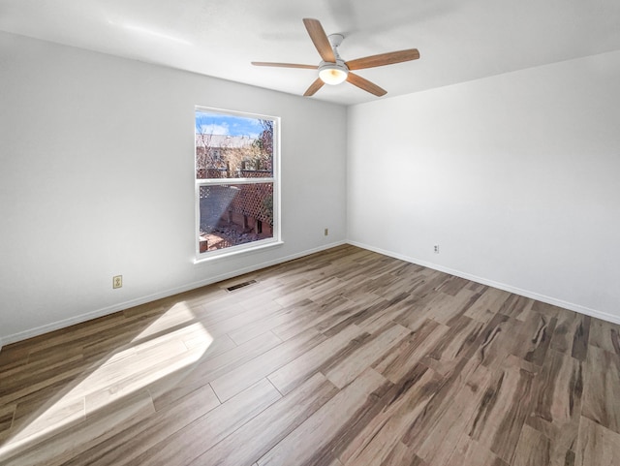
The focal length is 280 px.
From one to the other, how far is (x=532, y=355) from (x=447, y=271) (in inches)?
64.7

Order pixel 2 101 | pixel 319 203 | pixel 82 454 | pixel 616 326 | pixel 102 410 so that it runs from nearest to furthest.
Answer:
pixel 82 454 → pixel 102 410 → pixel 2 101 → pixel 616 326 → pixel 319 203

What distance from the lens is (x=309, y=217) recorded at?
4387 millimetres

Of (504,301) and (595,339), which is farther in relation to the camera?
(504,301)

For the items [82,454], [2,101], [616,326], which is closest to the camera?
[82,454]

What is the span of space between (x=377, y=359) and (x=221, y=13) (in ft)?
8.60

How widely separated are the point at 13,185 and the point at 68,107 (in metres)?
0.75

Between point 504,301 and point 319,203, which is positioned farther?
point 319,203

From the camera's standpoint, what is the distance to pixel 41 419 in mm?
1593

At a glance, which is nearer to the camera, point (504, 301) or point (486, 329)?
point (486, 329)

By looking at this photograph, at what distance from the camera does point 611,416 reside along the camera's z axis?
162cm

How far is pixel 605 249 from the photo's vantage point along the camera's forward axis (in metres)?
2.62

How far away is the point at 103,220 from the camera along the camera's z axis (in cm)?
260

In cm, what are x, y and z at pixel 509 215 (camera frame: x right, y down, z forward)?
(222, -19, 315)

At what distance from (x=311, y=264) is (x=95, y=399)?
9.03 feet

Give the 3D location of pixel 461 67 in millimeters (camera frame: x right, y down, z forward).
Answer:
(1514, -1655, 2828)

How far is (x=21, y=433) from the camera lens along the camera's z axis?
150 centimetres

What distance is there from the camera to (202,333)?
241cm

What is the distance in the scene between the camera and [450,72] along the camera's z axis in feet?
9.74

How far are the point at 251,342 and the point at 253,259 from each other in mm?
1635

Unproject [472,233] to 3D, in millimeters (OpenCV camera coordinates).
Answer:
(1996, 0, 3482)

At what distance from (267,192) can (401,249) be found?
2.15 meters

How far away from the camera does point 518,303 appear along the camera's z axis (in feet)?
9.70
